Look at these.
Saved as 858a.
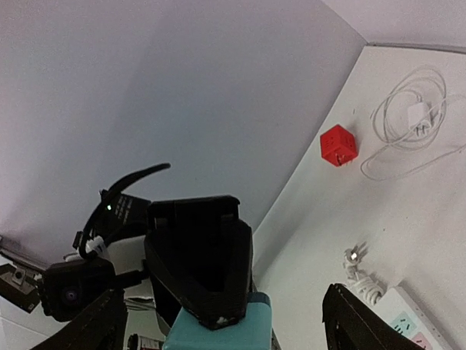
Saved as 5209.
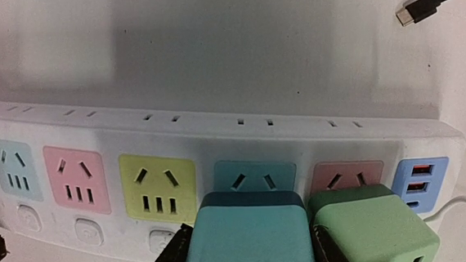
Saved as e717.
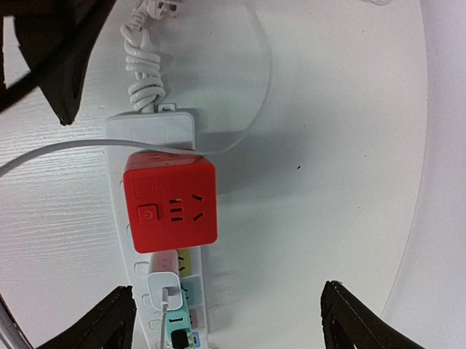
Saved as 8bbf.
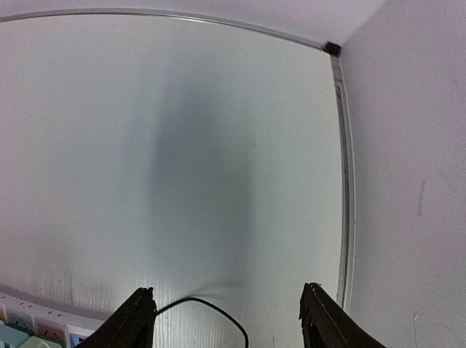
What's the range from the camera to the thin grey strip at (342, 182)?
The thin grey strip at (342, 182) sits about 339 millimeters away.
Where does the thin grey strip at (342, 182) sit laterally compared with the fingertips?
For the thin grey strip at (342, 182): 171 millimeters to the right.
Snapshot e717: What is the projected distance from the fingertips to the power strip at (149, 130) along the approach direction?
The power strip at (149, 130) is 138 millimeters ahead.
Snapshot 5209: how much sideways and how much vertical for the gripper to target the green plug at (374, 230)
Needs 44 millimeters to the right and 9 millimeters up to point at the green plug at (374, 230).
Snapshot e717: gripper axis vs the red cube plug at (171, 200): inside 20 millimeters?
Nope
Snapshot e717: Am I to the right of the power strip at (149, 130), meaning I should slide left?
Yep
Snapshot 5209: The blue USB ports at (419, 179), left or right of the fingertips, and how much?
That's 84 millimeters to the right.
